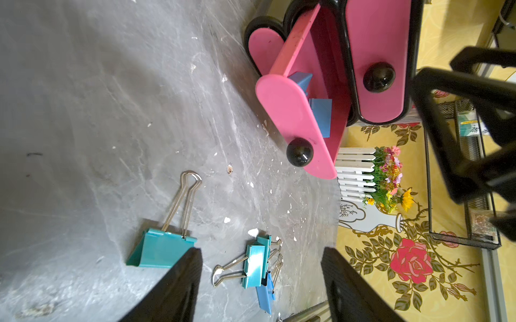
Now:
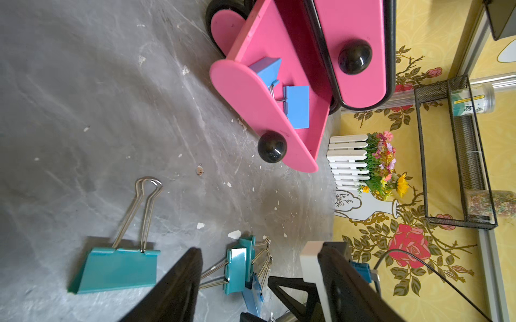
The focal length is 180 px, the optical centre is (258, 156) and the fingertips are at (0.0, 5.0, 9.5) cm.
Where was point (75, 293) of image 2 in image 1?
[132, 267]
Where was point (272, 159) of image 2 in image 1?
[298, 164]
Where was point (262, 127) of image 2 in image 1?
[291, 133]
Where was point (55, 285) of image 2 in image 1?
[117, 257]
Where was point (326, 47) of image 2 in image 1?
[352, 66]
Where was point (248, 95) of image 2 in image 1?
[288, 105]
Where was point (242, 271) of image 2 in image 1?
[259, 267]
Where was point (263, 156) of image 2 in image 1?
[291, 161]
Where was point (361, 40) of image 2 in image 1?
[385, 63]
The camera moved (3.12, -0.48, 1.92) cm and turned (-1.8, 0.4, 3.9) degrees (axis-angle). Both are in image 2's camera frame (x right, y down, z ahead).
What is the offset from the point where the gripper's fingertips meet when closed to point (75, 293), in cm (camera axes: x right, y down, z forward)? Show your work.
Same point in image 1: (132, 267)
Lens distortion: small
With the camera's turn undone = (132, 267) rotated by (1.8, -0.4, -3.9) degrees = (140, 268)
Parallax in x = 140 − 75 = 65 px
Pixels from centre = 140 − 258 = -118 px
Depth = (focal length × move right − pixels from centre × move ahead) / parallax = (180 × 3.12 − (-118) × 1.92) / 65 = (561.6 − (-226.56)) / 65 = 788.16 / 65 = 12.1 cm
Right of the camera ≈ -12.4 cm
Down from the camera ≈ 8.7 cm
From the fingertips = (right, down, depth) − fingertips = (-12.4, 8.7, 12.1) − (0.0, 5.0, 9.5) = (-12.4, 3.7, 2.6) cm
Would the fingertips close on that exact spot? no
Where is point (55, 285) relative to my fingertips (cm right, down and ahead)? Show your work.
Same point in image 1: (117, 257)
Lens distortion: small
With the camera's turn undone = (117, 257) rotated by (1.8, -0.4, -3.9) degrees = (124, 259)
Parallax in x = 124 − 55 = 69 px
Pixels from centre = 124 − 258 = -134 px
Depth = (focal length × move right − pixels from centre × move ahead) / parallax = (180 × 3.12 − (-134) × 1.92) / 69 = (561.6 − (-257.28)) / 69 = 818.88 / 69 = 11.9 cm
Right of the camera ≈ -13.5 cm
Down from the camera ≈ 8.0 cm
From the fingertips = (right, down, depth) − fingertips = (-13.5, 8.0, 11.9) − (0.0, 5.0, 9.5) = (-13.5, 3.0, 2.4) cm
Would the fingertips close on that exact spot? no
